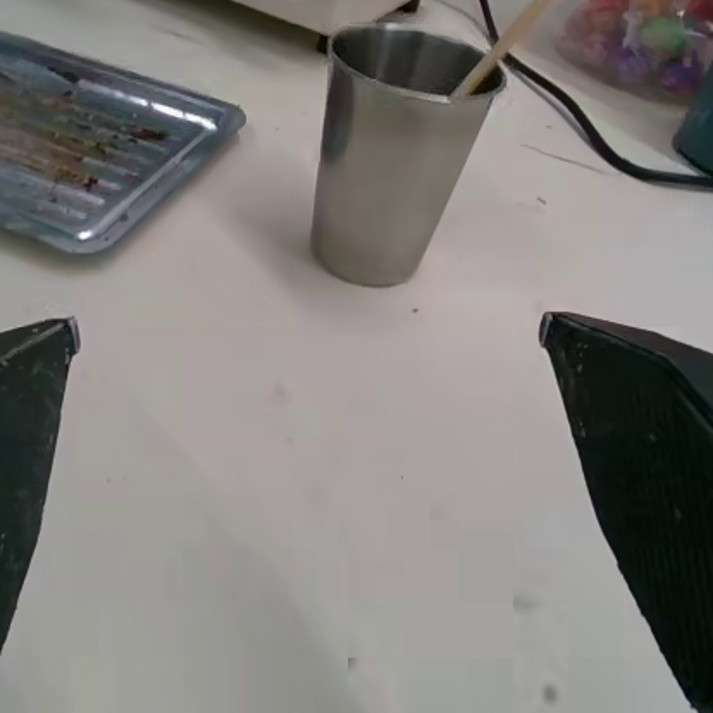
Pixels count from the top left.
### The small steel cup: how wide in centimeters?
Roughly 5.2 centimetres.

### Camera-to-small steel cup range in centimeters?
Maybe 23.6 centimetres.

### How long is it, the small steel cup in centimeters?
close to 9.9 centimetres

